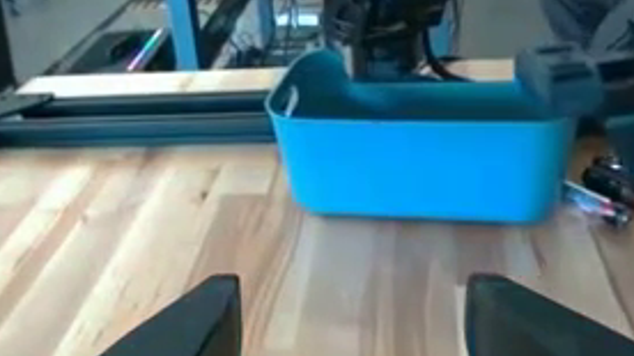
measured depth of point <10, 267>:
0.492 m
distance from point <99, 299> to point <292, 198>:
0.161 m
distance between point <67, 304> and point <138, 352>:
0.401 m
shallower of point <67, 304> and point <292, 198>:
point <67, 304>
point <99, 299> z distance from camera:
0.453 m
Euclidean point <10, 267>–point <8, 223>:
0.062 m
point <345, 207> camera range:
0.507 m
